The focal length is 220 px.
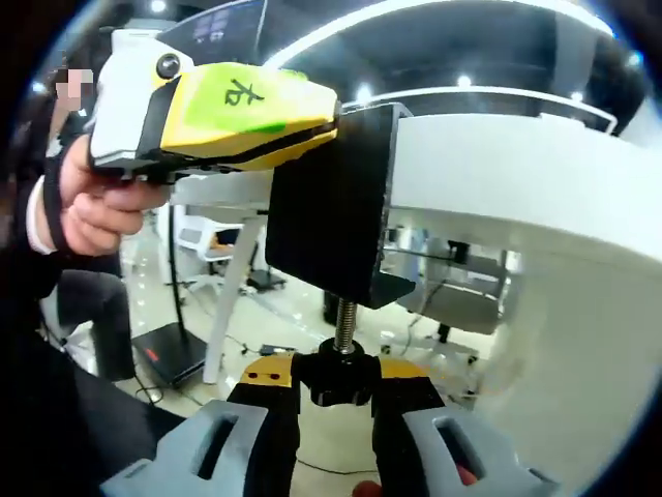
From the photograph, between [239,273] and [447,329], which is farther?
[447,329]

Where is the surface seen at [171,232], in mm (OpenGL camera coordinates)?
(-692, 67, -699)

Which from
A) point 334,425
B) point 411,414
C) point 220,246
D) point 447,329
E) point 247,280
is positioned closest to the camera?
point 411,414

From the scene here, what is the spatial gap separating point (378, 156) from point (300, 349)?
4.047 feet

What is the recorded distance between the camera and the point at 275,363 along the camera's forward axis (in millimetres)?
88

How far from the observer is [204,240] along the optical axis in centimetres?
120.3

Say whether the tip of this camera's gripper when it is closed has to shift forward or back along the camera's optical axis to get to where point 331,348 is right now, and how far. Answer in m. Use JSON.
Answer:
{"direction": "back", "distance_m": 0.035}

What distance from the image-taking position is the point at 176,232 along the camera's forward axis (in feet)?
4.417

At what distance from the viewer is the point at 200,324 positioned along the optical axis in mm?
1109

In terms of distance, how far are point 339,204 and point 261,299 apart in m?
1.803

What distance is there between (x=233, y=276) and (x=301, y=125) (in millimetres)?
698

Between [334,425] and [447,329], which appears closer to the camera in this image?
[334,425]

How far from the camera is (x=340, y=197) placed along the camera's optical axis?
0.060 metres

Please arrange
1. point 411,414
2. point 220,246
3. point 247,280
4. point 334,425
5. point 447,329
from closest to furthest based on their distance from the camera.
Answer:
point 411,414, point 334,425, point 447,329, point 220,246, point 247,280

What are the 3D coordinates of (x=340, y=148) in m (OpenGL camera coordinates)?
(0.000, 0.029, -0.058)

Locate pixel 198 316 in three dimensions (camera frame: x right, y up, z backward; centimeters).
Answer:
(-95.3, -45.1, -119.3)

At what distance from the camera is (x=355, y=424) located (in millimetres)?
627

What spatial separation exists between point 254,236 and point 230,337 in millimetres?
791

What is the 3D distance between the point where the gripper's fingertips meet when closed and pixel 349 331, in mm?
42

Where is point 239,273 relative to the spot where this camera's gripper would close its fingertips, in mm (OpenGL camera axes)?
(-337, -25, -524)

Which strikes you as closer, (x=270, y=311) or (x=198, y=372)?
(x=198, y=372)

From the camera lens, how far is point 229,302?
655 millimetres

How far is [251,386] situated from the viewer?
0.228 feet

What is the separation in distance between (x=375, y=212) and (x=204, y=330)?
4.576 ft

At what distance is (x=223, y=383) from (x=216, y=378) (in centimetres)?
4.5

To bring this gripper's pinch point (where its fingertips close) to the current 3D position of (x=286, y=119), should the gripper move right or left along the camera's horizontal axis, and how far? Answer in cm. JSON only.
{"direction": "left", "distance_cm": 2.5}

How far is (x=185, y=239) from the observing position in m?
1.317
